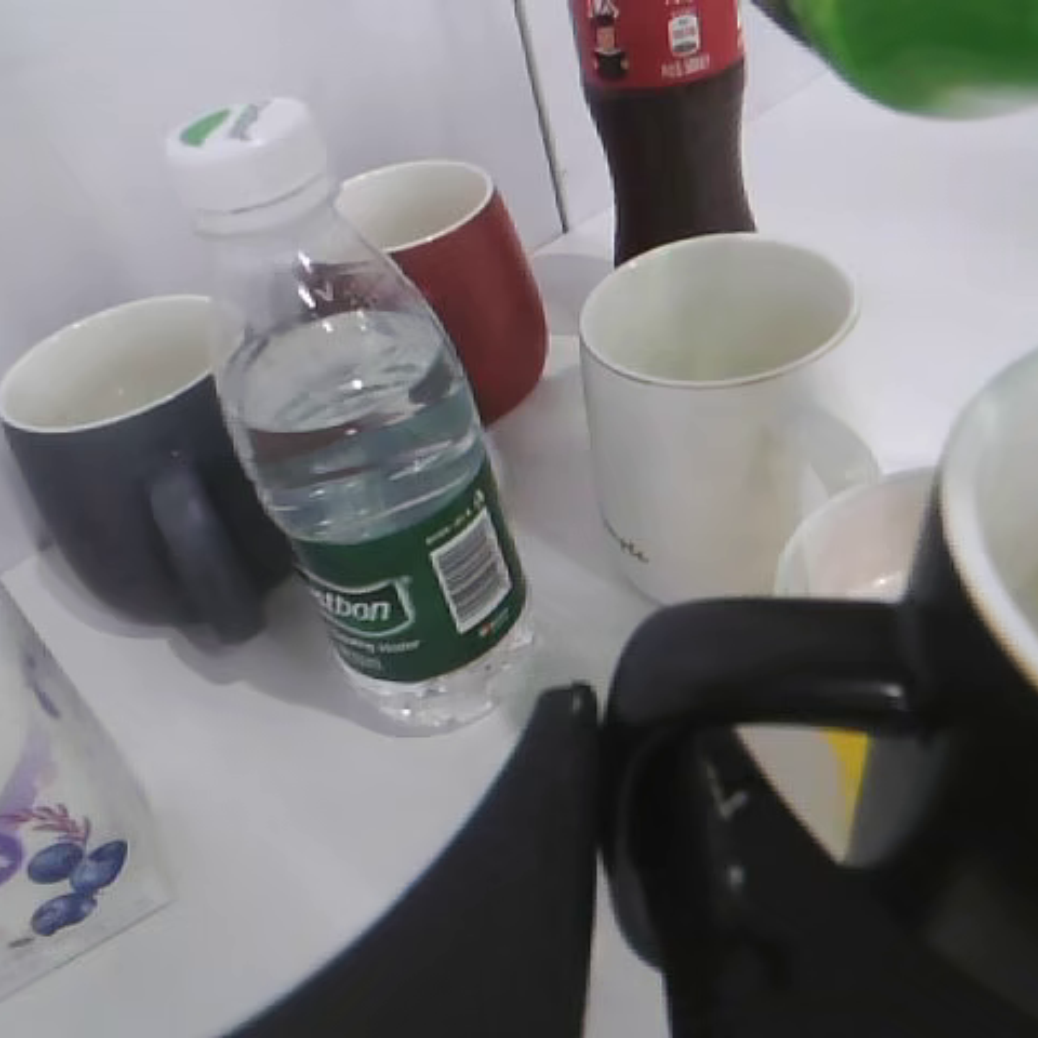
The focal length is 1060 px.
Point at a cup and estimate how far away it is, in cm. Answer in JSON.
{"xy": [202, 561], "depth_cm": 30.6}
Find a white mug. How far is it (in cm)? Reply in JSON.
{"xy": [706, 334], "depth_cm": 34.6}
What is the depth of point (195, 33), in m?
0.394
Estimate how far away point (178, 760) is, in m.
0.320
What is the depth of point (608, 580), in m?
0.351
